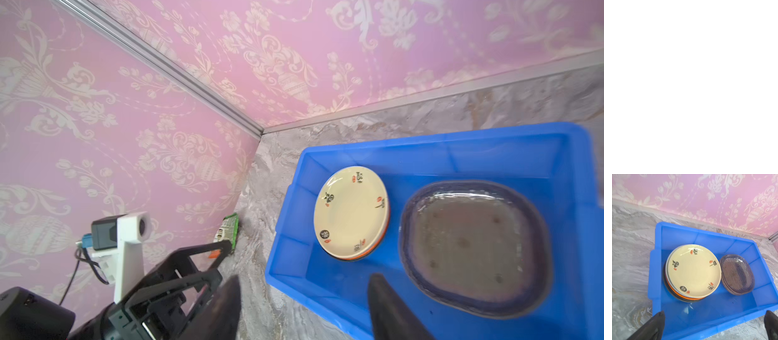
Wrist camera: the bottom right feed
In the depth comparison of point (773, 199) and the plates at (692, 271), the closer one is the plates at (692, 271).
Of point (756, 252) and point (664, 300), the more remote from the camera is point (756, 252).
The Euclidean distance from point (773, 199) to the plates at (692, 271) measures 19.5 inches.
Point (620, 256) and point (749, 247) differ in depth, and the closer of them is point (620, 256).
